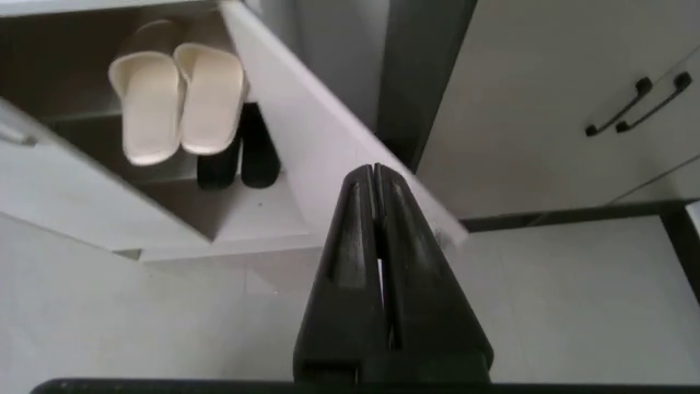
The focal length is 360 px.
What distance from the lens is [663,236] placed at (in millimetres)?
1058

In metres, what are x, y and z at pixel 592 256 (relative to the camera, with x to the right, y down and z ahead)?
(0.723, 0.187, 1.038)

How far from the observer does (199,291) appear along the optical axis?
1.018m

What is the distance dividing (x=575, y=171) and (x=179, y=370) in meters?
1.062

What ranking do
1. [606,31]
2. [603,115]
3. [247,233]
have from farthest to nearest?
[247,233] > [603,115] > [606,31]

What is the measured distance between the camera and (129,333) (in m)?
0.991

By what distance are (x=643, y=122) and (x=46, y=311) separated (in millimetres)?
1472

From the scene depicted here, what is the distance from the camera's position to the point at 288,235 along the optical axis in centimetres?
97.6

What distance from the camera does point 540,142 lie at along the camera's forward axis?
21.42 inches

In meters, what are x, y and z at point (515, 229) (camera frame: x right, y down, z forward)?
(0.504, 0.107, 1.059)

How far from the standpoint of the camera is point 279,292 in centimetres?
101.4

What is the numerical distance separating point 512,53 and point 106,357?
118.8 cm

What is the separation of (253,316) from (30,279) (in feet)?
2.279

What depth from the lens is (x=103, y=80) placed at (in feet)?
1.955

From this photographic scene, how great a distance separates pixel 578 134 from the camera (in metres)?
0.540

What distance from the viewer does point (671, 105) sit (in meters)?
0.508

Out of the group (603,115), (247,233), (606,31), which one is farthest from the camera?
(247,233)

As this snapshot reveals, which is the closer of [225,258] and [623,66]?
[623,66]

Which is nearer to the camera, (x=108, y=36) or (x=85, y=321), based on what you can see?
(x=108, y=36)

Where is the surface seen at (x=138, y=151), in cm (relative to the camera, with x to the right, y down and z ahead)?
(-29.3, -5.9, 50.2)

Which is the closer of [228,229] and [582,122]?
[582,122]

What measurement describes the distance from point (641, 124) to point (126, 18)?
0.836m

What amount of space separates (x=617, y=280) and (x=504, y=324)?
0.365 meters
